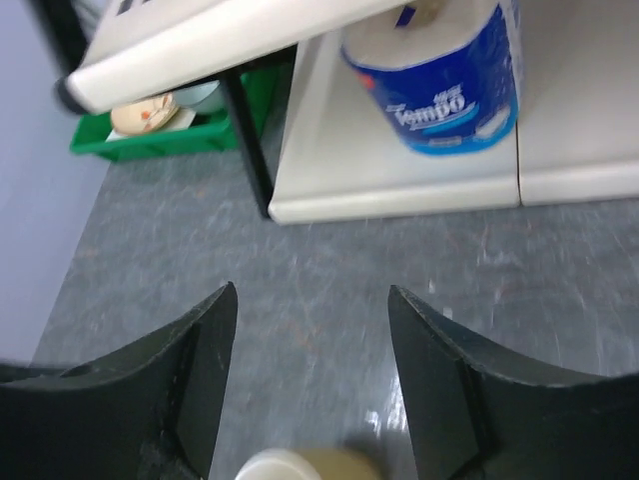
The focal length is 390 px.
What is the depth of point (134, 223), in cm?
57.4
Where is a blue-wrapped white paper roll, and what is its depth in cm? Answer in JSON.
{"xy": [440, 62], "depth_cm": 22.9}
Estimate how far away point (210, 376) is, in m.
0.114
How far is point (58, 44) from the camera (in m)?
0.245
